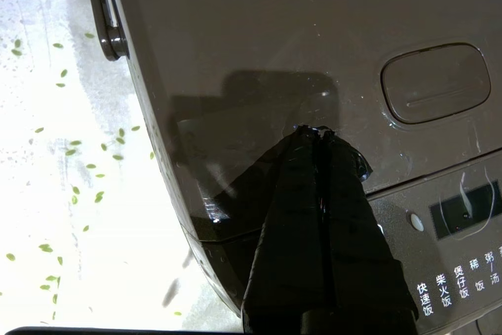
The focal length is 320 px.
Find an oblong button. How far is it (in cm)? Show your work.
Location: (436, 83)
Edge pixels: (426, 48), (445, 116)
Span in the image = sqrt((445 - 426)**2 + (116 - 48)**2) = 71 px
Physical span ~ 3.1 cm
Distance from the camera = focal length * physical span / span in the image = 320 * 3.1 / 71 = 14.0 cm
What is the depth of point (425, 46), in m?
0.141
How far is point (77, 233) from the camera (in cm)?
27.9
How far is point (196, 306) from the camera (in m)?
0.294
